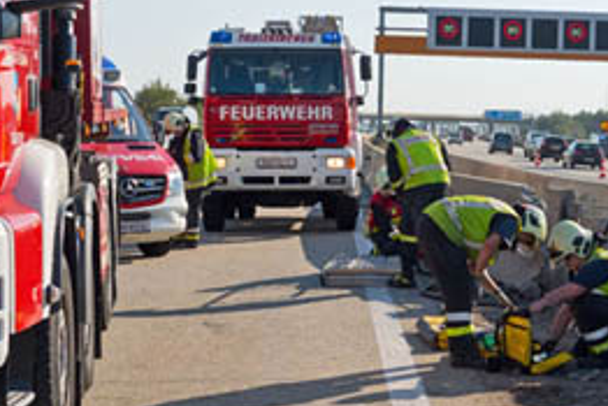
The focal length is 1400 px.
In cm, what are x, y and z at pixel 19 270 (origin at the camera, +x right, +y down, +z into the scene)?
(-118, 28, 602)

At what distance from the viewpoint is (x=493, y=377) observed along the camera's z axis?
363 inches

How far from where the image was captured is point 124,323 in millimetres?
11884

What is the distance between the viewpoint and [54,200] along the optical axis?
681 cm

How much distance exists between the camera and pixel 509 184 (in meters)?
18.9

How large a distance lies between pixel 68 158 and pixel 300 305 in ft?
17.0

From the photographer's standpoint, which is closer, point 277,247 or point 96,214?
point 96,214

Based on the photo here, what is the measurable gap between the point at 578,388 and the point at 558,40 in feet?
150

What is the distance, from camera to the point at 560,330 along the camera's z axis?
930 cm

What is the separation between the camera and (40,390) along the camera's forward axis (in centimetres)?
659

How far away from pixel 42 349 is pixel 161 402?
6.38ft

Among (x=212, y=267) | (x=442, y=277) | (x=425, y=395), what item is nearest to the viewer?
(x=425, y=395)

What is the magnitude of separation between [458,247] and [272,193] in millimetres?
12065

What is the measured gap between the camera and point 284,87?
21657 mm

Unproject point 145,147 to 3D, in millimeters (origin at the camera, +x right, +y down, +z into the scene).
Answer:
(-1977, -700, 17847)

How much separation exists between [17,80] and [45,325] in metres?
1.12

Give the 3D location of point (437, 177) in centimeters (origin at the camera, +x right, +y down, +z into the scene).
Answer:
(131, -25, 1373)

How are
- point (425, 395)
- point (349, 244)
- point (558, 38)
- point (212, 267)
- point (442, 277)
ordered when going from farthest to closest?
point (558, 38) > point (349, 244) > point (212, 267) > point (442, 277) > point (425, 395)

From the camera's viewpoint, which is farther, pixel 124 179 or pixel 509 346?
pixel 124 179

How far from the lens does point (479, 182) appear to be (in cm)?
2096

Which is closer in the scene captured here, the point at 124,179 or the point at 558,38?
the point at 124,179

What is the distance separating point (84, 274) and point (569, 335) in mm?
4433

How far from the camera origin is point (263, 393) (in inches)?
341
